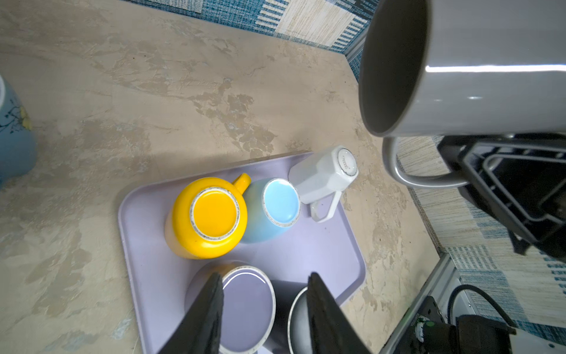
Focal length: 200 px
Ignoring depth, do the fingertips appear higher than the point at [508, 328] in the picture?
Yes.

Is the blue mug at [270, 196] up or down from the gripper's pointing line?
To aim directly at the blue mug at [270, 196], the end effector must shift, in its own frame, down.

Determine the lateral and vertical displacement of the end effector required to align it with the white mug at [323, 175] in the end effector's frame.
Move the gripper 86 millimetres to the right and 61 millimetres down.

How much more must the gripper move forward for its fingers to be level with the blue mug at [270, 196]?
About 139 millimetres, forward only.

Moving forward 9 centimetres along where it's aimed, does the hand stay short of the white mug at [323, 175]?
yes

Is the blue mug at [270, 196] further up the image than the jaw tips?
Yes.

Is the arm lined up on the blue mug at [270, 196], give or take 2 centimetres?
no

